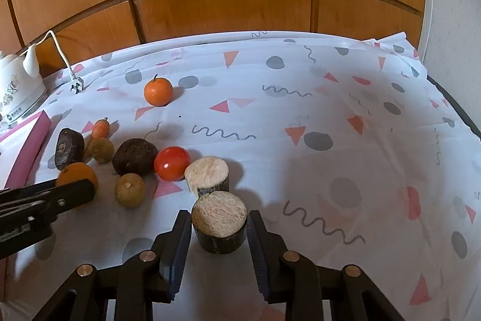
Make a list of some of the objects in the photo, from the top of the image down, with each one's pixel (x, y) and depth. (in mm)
orange fruit: [158, 92]; 250 mm
orange fruit: [101, 129]; 223 mm
small brown potato: [102, 150]; 192 mm
red tomato: [170, 164]; 168 mm
orange fruit: [74, 172]; 145 mm
small brown potato: [130, 191]; 151 mm

